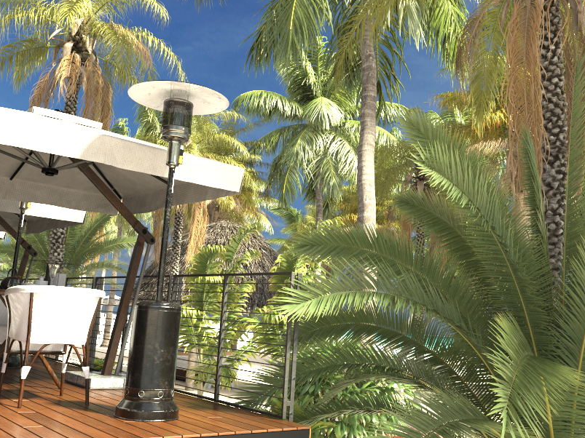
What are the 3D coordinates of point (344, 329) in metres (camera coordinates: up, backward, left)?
(-1.07, -6.30, -0.50)

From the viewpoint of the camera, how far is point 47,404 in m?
4.40

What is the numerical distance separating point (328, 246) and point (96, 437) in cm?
306

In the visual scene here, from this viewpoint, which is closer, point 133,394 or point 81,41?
point 133,394

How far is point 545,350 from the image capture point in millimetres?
5438

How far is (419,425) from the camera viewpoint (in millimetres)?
4021

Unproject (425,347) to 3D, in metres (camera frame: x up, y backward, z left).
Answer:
(-1.18, -5.98, -1.22)

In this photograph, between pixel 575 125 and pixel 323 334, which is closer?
pixel 575 125

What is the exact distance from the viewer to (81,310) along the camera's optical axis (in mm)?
4461

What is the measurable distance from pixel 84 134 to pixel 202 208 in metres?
17.2

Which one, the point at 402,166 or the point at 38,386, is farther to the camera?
the point at 402,166

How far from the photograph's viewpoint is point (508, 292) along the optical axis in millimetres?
5509

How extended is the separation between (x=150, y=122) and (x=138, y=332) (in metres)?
38.1

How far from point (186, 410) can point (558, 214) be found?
520 centimetres

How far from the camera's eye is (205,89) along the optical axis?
4.32 m

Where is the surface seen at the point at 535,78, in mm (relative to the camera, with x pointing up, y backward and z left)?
(1593, -7223, -2749)

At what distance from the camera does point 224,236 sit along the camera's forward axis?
79.8 feet

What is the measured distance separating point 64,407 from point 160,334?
2.98 ft

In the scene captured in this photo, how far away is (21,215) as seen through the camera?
6.95 metres

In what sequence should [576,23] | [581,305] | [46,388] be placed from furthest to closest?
[576,23] → [46,388] → [581,305]

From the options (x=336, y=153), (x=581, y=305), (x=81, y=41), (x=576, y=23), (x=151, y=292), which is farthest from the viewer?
(x=336, y=153)

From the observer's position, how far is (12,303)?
177 inches

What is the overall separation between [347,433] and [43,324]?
25.4 feet
